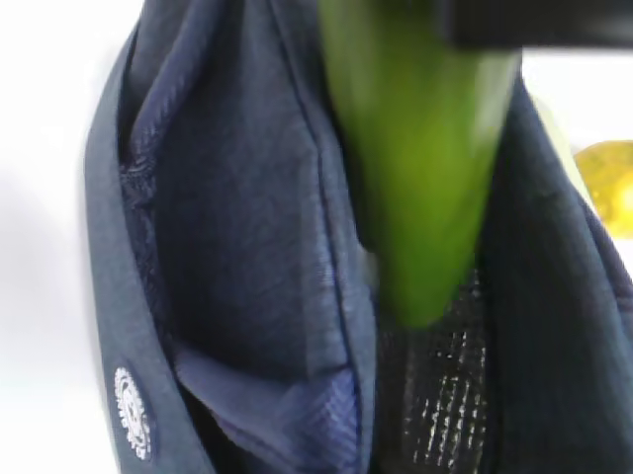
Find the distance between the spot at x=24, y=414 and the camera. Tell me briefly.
From the viewpoint of this photo, the spot at x=24, y=414 is 24.7 centimetres away.
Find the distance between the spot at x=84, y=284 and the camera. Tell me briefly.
From the viewpoint of this photo, the spot at x=84, y=284 is 27.1 centimetres away.
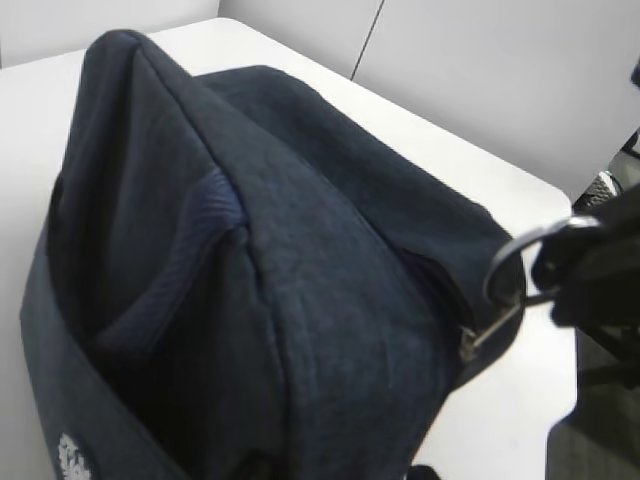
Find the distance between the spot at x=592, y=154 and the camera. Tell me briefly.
From the viewpoint of this photo, the spot at x=592, y=154 is 71.6 centimetres away.
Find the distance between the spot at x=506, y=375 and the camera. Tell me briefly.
From the viewpoint of this photo, the spot at x=506, y=375 is 41.2 centimetres away.
